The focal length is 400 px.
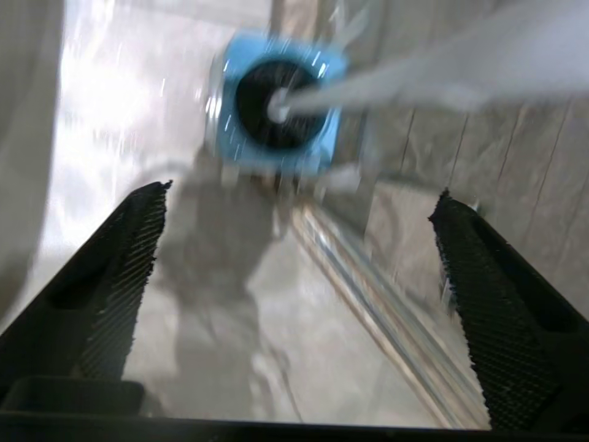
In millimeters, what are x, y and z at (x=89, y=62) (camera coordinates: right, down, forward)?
(-218, -169, 399)

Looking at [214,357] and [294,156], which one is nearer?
[294,156]

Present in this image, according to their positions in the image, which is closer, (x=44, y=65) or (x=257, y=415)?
(x=44, y=65)

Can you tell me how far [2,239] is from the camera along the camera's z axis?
0.421 meters

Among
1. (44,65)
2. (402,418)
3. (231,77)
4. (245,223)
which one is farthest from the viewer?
(402,418)

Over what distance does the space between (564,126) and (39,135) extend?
26.44 inches

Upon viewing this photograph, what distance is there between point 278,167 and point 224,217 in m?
0.172

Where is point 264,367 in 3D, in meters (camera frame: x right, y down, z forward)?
(-0.044, 0.208, 0.555)

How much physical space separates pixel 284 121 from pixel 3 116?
1.023 ft

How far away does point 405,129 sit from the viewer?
19.75 inches

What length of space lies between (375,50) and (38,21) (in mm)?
368

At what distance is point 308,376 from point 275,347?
0.073 metres

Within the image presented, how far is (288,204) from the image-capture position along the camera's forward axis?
492 millimetres

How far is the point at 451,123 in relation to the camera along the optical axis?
20.36 inches

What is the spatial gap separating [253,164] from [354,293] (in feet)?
0.942

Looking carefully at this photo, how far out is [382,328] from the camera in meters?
0.568

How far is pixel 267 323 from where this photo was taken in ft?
1.776

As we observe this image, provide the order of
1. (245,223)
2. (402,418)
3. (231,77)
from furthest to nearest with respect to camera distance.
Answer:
1. (402,418)
2. (245,223)
3. (231,77)

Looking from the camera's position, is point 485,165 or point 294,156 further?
point 485,165

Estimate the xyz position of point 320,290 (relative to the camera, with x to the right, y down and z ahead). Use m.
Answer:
(0.034, 0.096, 0.552)

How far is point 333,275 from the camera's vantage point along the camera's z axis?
541 mm

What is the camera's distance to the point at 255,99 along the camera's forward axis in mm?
312

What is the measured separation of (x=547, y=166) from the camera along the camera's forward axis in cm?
57.8
